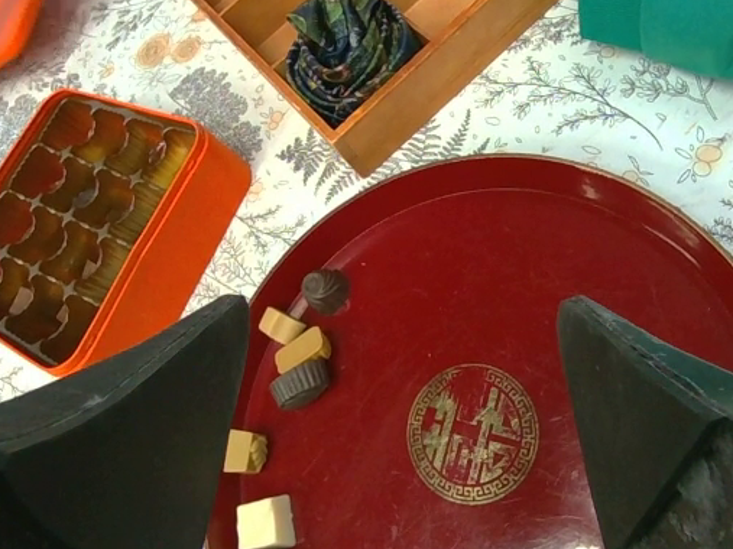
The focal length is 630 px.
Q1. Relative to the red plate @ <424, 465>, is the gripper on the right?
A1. no

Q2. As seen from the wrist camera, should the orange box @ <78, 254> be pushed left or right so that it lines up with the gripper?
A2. right

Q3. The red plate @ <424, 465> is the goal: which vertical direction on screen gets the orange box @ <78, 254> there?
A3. down

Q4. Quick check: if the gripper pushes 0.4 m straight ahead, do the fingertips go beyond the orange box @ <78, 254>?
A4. yes

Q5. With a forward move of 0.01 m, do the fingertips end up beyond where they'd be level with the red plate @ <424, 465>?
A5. no

